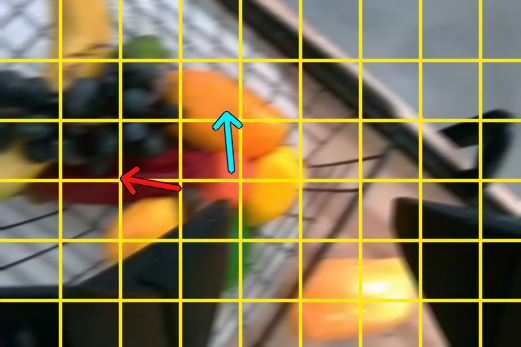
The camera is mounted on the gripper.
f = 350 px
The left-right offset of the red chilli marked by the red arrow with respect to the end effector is 13.0 centimeters to the left.
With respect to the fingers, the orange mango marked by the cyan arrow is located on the left.
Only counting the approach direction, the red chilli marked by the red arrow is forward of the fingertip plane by 14.5 centimeters.
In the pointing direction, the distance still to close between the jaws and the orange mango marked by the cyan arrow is 16.9 centimeters.
